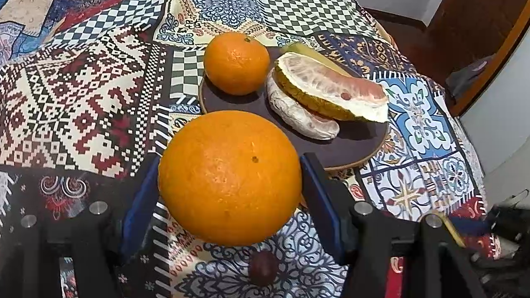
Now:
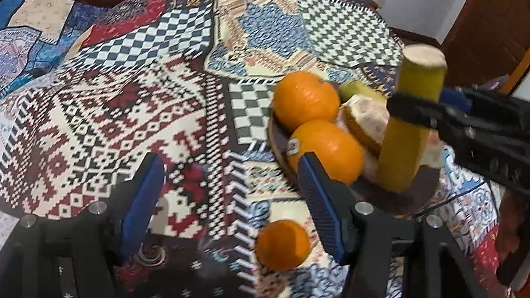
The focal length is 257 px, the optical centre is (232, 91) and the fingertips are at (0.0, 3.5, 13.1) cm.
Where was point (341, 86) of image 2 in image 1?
[283, 48]
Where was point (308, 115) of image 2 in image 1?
[234, 70]
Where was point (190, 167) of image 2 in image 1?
[121, 117]
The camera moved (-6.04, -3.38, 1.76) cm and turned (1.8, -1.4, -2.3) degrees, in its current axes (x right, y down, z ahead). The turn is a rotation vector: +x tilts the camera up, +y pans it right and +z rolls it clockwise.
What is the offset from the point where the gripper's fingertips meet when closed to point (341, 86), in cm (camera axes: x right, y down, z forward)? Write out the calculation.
Match in image 1: (283, 48)
Lens distortion: too large to triangulate
Depth ≈ 29.0 cm
Right of the camera ≈ 13.2 cm
Down from the camera ≈ -0.6 cm
Offset = (right, down, depth) − fingertips = (13.2, -0.6, 29.0) − (0.0, 3.5, 13.1) = (13.2, -4.1, 15.9) cm
Between the fingers? no
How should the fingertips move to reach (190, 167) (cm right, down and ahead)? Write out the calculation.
Match in image 1: (121, 117)
Lens distortion: too large to triangulate
Depth ≈ 19.2 cm
Right of the camera ≈ -3.2 cm
Down from the camera ≈ 5.9 cm
Offset = (right, down, depth) − fingertips = (-3.2, 5.9, 19.2) − (0.0, 3.5, 13.1) = (-3.2, 2.4, 6.1) cm
Between the fingers? no
